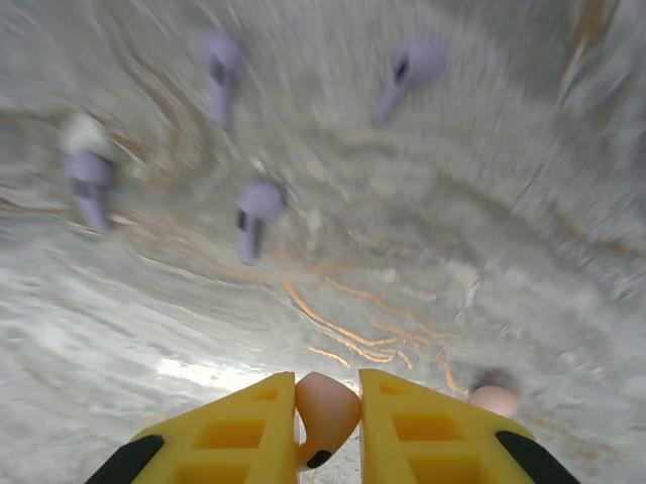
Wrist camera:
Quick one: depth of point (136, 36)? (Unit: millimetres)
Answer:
159 mm
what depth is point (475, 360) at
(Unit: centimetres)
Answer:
15.4 cm
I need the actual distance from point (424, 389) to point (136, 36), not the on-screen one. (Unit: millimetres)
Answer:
169 mm
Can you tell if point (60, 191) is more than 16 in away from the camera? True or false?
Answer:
false
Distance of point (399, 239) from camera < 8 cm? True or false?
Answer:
false
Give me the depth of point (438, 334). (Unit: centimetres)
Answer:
15.5 cm
